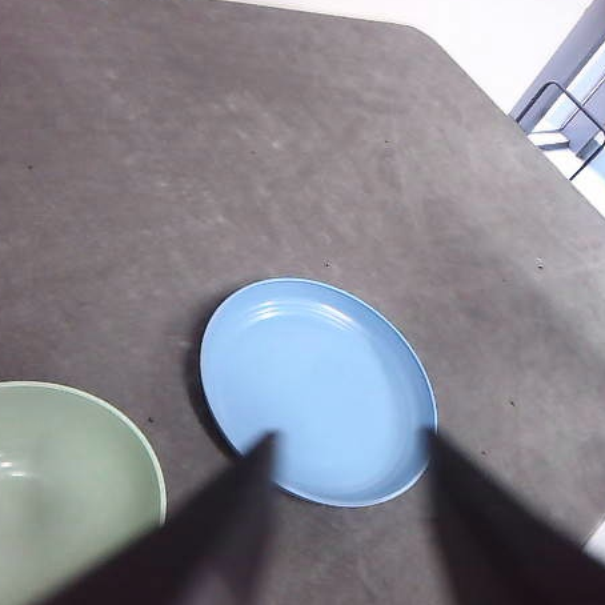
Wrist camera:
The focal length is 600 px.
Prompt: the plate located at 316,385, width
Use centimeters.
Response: 19.9

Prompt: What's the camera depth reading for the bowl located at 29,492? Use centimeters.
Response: 34.5

